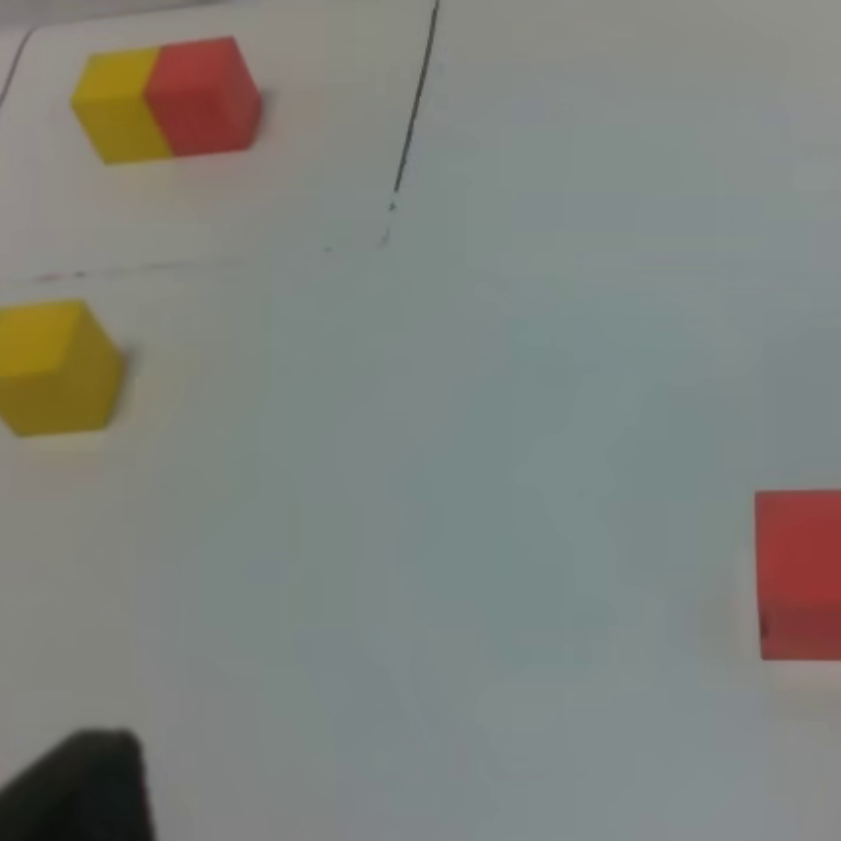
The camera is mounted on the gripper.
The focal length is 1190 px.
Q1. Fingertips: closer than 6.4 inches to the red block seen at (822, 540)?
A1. no

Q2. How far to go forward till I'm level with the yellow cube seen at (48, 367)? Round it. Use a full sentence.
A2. Depth-wise, along the approach, the yellow cube seen at (48, 367) lies in front of the fingers by 14 inches.

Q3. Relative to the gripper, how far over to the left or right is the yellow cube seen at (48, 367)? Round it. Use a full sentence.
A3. Relative to the jaws, the side-to-side position of the yellow cube seen at (48, 367) is 7 inches to the left.

